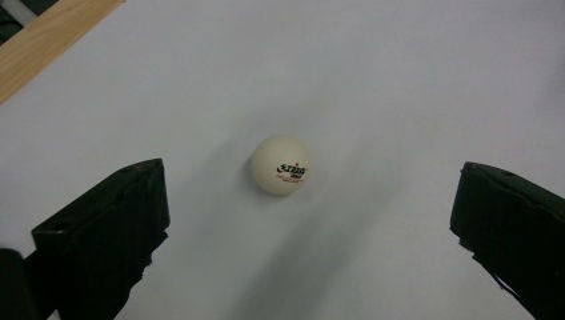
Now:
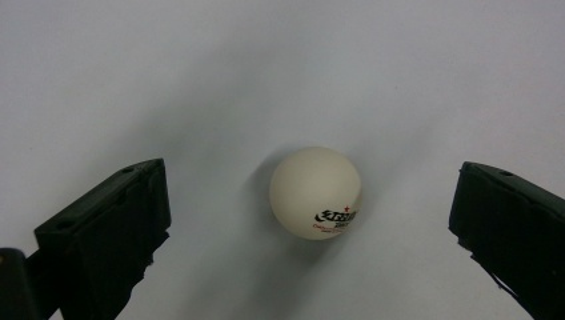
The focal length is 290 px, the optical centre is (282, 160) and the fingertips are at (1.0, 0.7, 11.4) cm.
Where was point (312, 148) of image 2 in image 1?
[277, 137]
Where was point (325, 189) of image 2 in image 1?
[283, 155]
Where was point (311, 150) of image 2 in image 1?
[278, 135]
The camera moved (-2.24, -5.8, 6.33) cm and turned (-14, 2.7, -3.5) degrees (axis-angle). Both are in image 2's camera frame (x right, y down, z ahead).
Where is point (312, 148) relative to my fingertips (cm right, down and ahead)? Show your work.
Match in image 1: (277, 137)
Lens distortion: small
With the camera's turn undone = (277, 137) rotated by (14, -2.7, 3.5) degrees = (266, 62)
Shift in y = 62 - 148 = -86 px
Pixels from centre = 62 - 160 = -98 px
Depth = (focal length × move down - pixels from centre × move ahead) / shift = (290 × (-5.8) - (-98) × 6.33) / (-86) = (-1682 - (-620.34)) / (-86) = -1061.66 / (-86) = 12.3 cm
Right of the camera = (x - centre x) × depth / focal length = (312 - 282) × 12.3 / 290 = 1.3 cm
Down from the camera = (y - centre y) × depth / focal length = (148 - 160) × 12.3 / 290 = -0.5 cm
From the fingertips = (right, down, depth) - fingertips = (1.3, -0.5, 12.3) - (1.0, 0.7, 11.4) = (0.3, -1.2, 0.9) cm
Would closing now pinch that exact spot? maybe
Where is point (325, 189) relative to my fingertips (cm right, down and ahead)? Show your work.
Match in image 1: (283, 155)
Lens distortion: small
With the camera's turn undone = (283, 155) rotated by (14, -2.7, 3.5) degrees = (272, 82)
Shift in y = 82 - 189 = -107 px
Pixels from centre = 82 - 160 = -78 px
Depth = (focal length × move down - pixels from centre × move ahead) / shift = (290 × (-5.8) - (-78) × 6.33) / (-107) = (-1682 - (-493.74)) / (-107) = -1188.26 / (-107) = 11.1 cm
Right of the camera = (x - centre x) × depth / focal length = (325 - 282) × 11.1 / 290 = 1.6 cm
Down from the camera = (y - centre y) × depth / focal length = (189 - 160) × 11.1 / 290 = 1.1 cm
From the fingertips = (right, down, depth) - fingertips = (1.6, 1.1, 11.1) - (1.0, 0.7, 11.4) = (0.6, 0.4, -0.3) cm
Would closing now pinch that exact spot? yes
